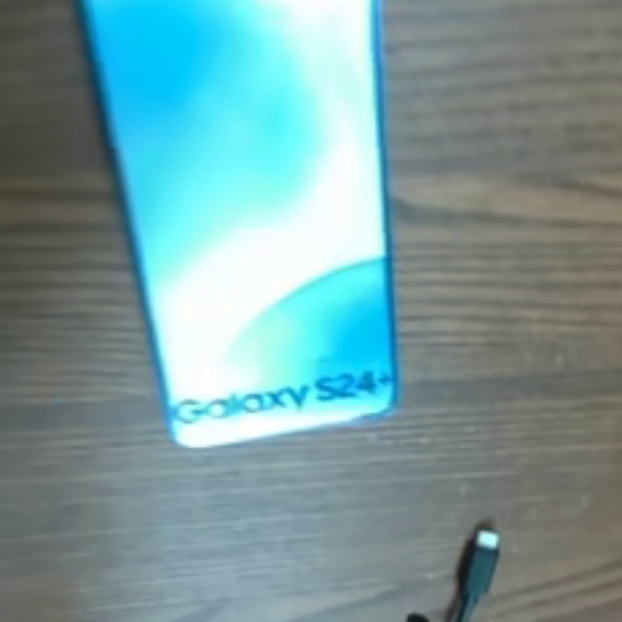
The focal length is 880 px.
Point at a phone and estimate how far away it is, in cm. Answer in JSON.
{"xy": [237, 159], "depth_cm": 24.1}
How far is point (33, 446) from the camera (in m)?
0.276
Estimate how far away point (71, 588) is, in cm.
30.5
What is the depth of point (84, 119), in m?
0.235
